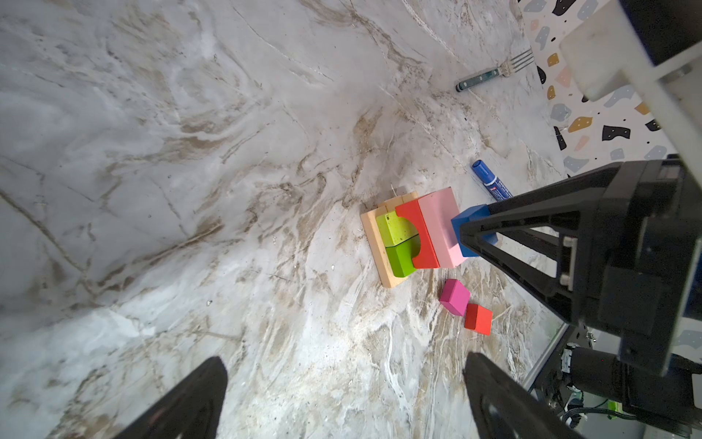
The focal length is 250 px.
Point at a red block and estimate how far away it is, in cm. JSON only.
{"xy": [479, 316], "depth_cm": 30.8}
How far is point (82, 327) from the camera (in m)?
0.148
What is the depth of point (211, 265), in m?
0.185
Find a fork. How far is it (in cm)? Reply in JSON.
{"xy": [523, 60], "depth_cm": 45.1}
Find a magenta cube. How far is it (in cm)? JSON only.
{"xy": [454, 299], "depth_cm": 28.9}
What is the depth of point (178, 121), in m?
0.185
